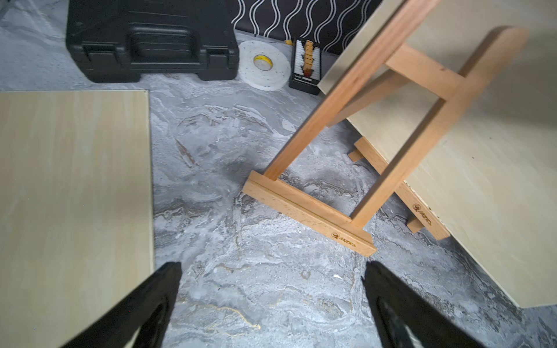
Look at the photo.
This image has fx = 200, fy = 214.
Say how far the tool tip is from the small white tape roll. In centimeters, please. Tell me briefly.
Close to 36.3 cm.

Find the gripper displacement, left-right and up-down in the camera view, that aligns it with the small beech-wood tabletop easel. In centimeters, please. Tell me briefly.
Jog 15.0 cm to the right and 6.7 cm up.

What three-part shift, in the hand's frame, reaches the wooden strip @ (412, 12)? In centimeters, please. Reply in plain English.
10.2 cm to the right, 11.6 cm up and 11.2 cm forward to reach the wooden strip @ (412, 12).

Which side would I find the board @ (76, 199) on relative to my fingers, left or right? Tell me briefly.
Pretty sure it's left.

